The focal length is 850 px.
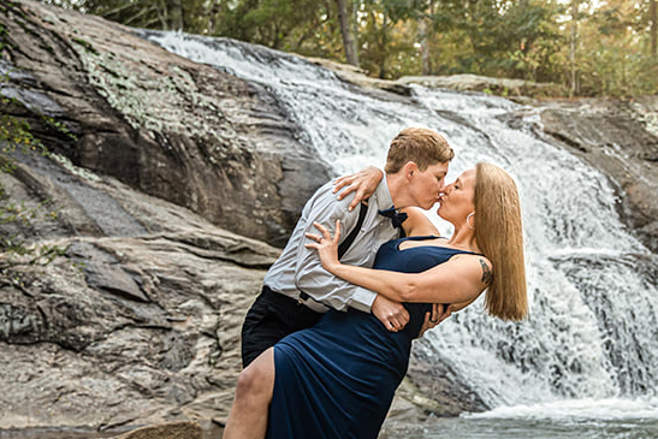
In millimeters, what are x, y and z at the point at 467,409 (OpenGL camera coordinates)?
(1693, -2324, -10146)

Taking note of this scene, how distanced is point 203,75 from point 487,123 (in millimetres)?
5973

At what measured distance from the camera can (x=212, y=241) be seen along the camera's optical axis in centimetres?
1130

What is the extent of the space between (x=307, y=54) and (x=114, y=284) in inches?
838

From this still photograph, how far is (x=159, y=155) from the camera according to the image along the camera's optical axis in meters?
13.3

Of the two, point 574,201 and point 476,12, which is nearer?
point 574,201

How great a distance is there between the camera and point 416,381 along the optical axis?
1051 centimetres

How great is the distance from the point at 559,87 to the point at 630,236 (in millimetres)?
8154

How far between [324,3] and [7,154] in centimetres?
2011

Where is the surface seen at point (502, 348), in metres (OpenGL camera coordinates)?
(2.38, -1.77, -11.39)

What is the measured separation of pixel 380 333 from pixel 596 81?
840 inches

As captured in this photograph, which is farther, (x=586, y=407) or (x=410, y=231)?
(x=586, y=407)

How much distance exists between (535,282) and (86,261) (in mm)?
6235

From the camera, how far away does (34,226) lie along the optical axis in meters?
10.7

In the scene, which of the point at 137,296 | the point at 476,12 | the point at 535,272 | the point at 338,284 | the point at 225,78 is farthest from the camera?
the point at 476,12

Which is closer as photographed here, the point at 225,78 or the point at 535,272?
the point at 535,272

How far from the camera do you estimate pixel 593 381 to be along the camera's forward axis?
11.2m

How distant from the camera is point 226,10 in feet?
89.2

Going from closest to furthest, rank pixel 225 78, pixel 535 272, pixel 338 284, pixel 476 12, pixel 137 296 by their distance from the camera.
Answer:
pixel 338 284, pixel 137 296, pixel 535 272, pixel 225 78, pixel 476 12

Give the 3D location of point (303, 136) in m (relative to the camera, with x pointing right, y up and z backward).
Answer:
(-0.42, 1.44, -15.05)

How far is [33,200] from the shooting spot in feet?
36.4

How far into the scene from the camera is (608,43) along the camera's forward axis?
35.3m

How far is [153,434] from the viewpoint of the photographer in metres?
2.71
